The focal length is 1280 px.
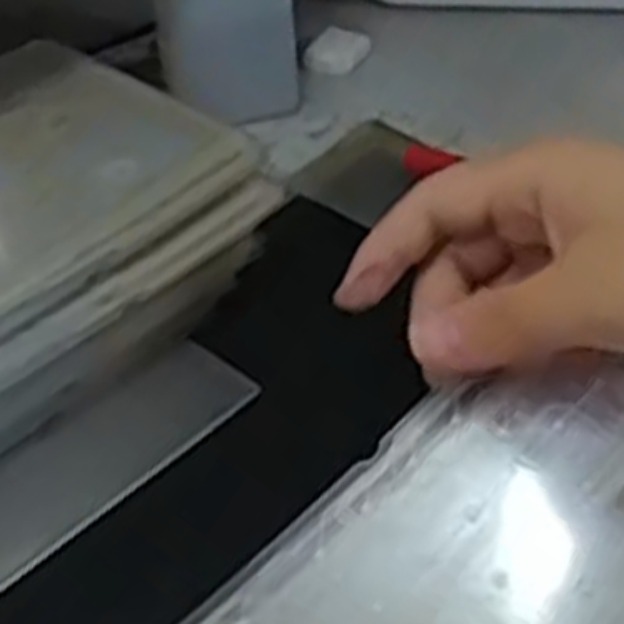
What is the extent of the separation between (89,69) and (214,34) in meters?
0.077

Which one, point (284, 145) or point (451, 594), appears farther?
point (284, 145)

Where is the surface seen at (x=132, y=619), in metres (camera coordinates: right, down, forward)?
(-0.061, 0.106, 0.464)

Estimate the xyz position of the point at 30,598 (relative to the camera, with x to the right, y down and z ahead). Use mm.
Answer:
(-95, 97, 460)

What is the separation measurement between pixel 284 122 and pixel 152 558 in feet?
0.702

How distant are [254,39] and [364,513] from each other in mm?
262

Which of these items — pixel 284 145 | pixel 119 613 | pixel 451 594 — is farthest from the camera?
pixel 284 145

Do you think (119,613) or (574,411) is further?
(119,613)

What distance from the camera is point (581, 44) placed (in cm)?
61.8

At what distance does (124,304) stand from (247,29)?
0.186 meters

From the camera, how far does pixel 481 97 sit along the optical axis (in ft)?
1.920

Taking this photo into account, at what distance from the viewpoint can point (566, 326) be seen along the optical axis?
14.65 inches

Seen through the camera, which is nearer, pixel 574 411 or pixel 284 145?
pixel 574 411

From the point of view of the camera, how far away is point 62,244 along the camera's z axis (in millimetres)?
426

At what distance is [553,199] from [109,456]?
17.5 centimetres

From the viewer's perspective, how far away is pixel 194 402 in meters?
0.462

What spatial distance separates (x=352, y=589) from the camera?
1.199 ft

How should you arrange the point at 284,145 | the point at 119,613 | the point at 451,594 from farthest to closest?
1. the point at 284,145
2. the point at 119,613
3. the point at 451,594

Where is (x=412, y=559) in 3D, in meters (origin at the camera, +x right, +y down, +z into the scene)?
(0.029, 0.070, 0.370)

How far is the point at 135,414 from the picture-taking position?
459mm

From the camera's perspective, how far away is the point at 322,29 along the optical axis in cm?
63.9

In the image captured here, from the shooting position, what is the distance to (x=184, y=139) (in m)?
0.460

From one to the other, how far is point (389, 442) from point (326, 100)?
0.252 meters
